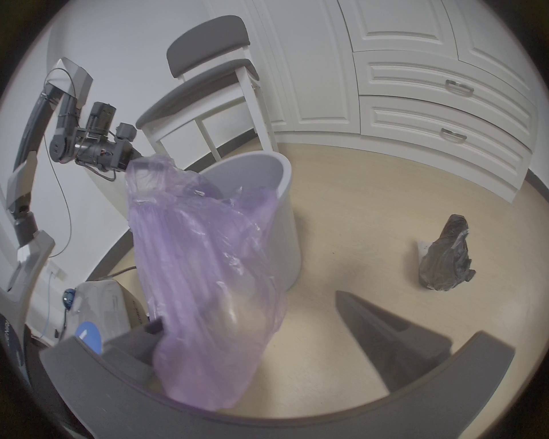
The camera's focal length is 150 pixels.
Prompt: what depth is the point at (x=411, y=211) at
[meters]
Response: In camera coordinates, the point at (x=411, y=211) has a depth of 0.34 m.

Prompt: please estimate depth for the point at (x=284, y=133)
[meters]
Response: From the lens, the point at (x=284, y=133) is about 0.90 m away.

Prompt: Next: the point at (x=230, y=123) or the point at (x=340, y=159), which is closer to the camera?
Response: Between the point at (x=230, y=123) and the point at (x=340, y=159), the lens is nearest to the point at (x=340, y=159).

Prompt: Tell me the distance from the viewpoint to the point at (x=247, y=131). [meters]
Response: In this image, the depth of the point at (x=247, y=131) is roughly 1.22 m.

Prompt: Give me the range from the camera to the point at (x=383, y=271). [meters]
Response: The depth at the point at (x=383, y=271) is 0.27 m.

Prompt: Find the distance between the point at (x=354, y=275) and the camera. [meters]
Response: The point at (x=354, y=275) appears at a camera distance of 0.28 m.

